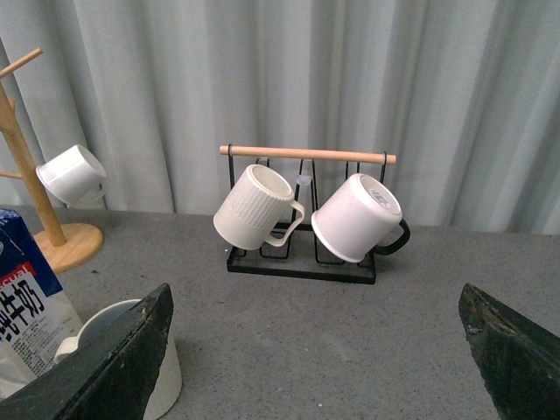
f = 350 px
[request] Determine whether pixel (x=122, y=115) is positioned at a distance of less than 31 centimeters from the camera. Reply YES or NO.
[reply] NO.
